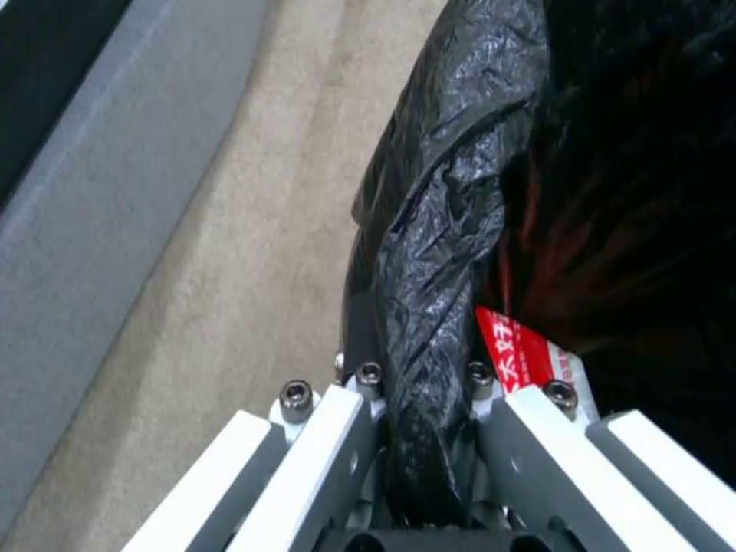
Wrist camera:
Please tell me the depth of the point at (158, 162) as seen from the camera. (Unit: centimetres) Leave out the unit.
45.3
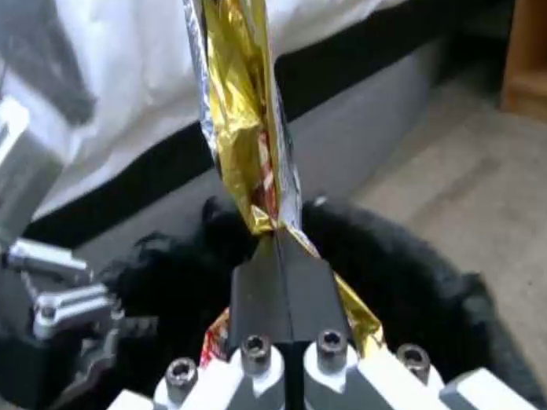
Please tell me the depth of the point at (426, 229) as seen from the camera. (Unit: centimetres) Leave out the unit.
80.8
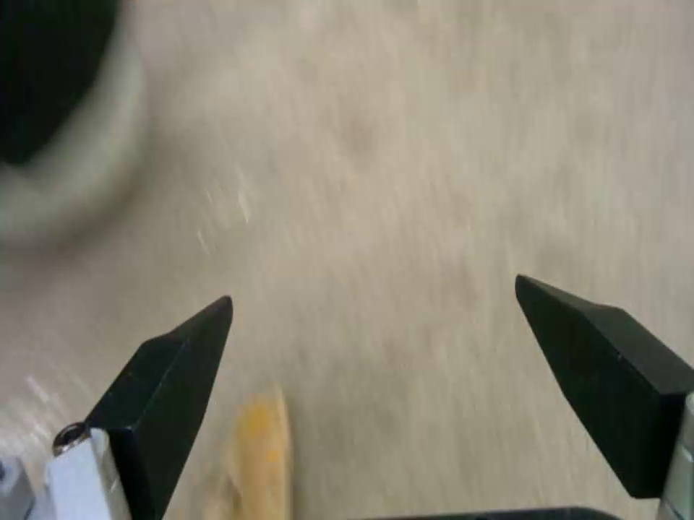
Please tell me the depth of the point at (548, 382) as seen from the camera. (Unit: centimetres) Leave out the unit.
33.6
